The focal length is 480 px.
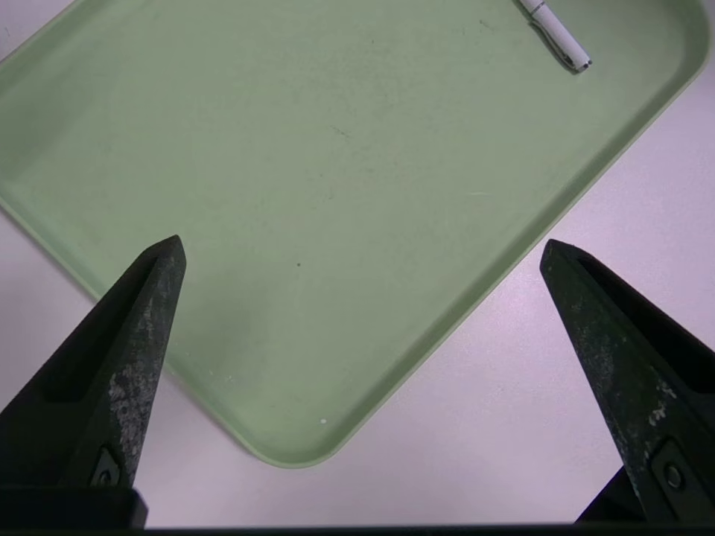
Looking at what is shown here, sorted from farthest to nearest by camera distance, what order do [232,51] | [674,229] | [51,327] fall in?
1. [674,229]
2. [232,51]
3. [51,327]

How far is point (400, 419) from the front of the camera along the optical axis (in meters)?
0.278

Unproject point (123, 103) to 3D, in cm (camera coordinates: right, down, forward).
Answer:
(-12.9, -9.1, 25.6)

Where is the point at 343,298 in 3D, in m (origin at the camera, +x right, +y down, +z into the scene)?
(-0.008, 0.018, 0.273)

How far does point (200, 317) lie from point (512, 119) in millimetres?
217

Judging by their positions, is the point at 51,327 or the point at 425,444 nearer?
the point at 51,327

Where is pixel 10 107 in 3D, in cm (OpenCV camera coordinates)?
(-18.7, -8.6, 24.5)

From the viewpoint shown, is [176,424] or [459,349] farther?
[459,349]

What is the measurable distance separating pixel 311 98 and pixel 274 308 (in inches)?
4.79

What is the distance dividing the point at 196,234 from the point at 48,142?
9.3cm

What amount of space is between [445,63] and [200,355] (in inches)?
8.69

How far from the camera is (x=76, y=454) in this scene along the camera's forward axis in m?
0.064

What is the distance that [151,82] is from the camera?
259 mm

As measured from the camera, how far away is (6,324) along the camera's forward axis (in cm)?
24.3

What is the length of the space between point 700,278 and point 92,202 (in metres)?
0.369

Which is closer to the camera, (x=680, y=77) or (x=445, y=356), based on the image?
(x=445, y=356)

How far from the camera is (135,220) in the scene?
25.5 cm

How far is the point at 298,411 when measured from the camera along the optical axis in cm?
26.6

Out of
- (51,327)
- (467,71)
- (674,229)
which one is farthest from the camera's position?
(674,229)

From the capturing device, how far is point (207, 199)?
0.262 meters

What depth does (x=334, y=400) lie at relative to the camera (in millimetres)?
270

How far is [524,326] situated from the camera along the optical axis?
0.294 metres

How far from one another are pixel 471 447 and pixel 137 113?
10.61 inches
